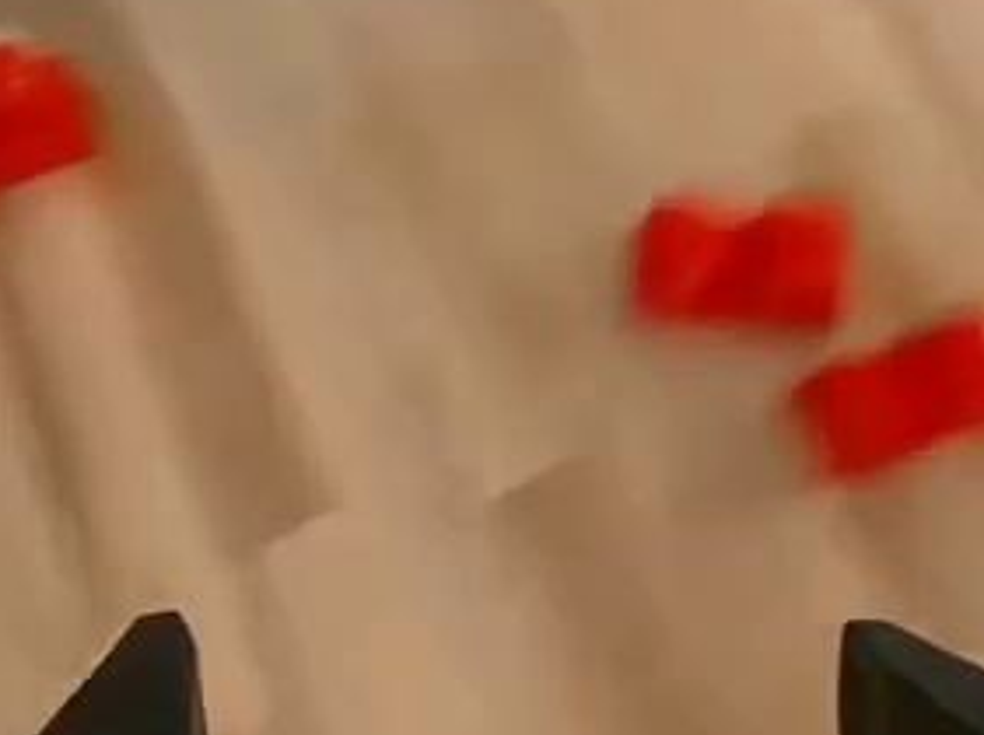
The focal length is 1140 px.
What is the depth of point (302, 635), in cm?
34.5
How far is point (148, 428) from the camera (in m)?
0.368
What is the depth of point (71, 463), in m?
0.369
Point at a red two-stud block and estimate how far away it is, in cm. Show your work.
Pixel: (884, 404)
Opposite edges: (893, 344), (933, 445)
Size in pixels = sqrt((933 - 893)**2 + (445 - 344)**2) = 109 px
Real size ~ 3.0 cm
Distance from the camera = focal length * real size / size in pixels = 1140 * 3.0 / 109 = 31.4 cm
